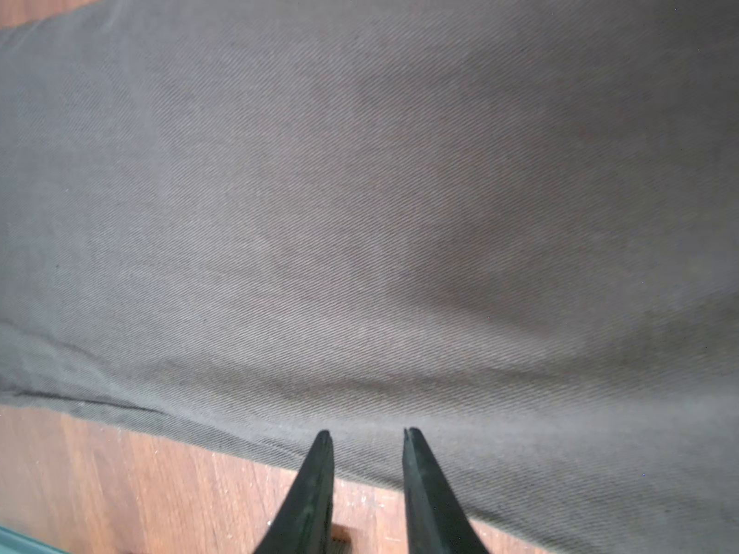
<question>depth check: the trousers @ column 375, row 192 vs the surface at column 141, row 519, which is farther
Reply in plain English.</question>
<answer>Comparing the trousers @ column 375, row 192 with the surface at column 141, row 519, the object at greater depth is the surface at column 141, row 519.</answer>
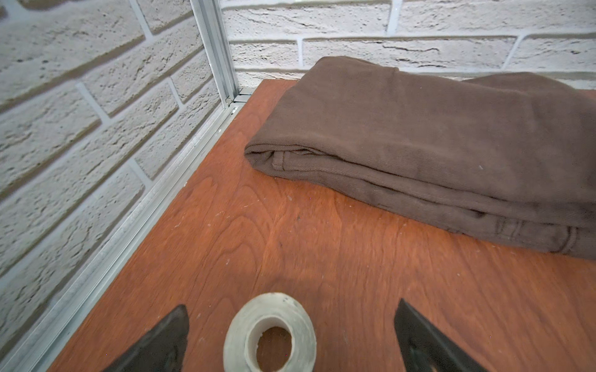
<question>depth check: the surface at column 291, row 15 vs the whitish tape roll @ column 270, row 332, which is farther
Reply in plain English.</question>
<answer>Comparing the surface at column 291, row 15 with the whitish tape roll @ column 270, row 332, the object at greater depth is the surface at column 291, row 15.</answer>
